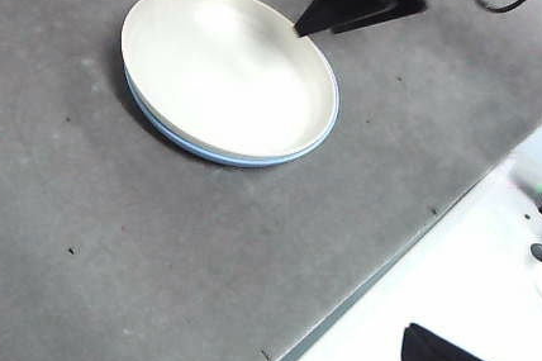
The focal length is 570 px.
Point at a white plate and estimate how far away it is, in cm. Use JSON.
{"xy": [220, 67], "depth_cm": 53.7}
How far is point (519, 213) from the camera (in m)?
0.530
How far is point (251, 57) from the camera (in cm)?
55.5
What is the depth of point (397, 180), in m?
0.527
